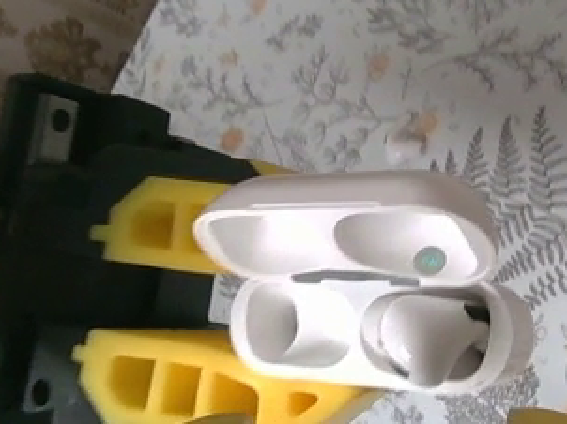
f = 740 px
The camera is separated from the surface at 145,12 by 28.7 in.
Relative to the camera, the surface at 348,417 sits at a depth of 6.2 in.
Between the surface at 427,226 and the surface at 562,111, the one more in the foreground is the surface at 427,226.
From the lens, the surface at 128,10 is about 28.3 in away.
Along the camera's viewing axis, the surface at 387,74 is 17.6 in out.
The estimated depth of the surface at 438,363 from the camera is 5.0 in.
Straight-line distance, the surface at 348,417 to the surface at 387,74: 12.6 in.
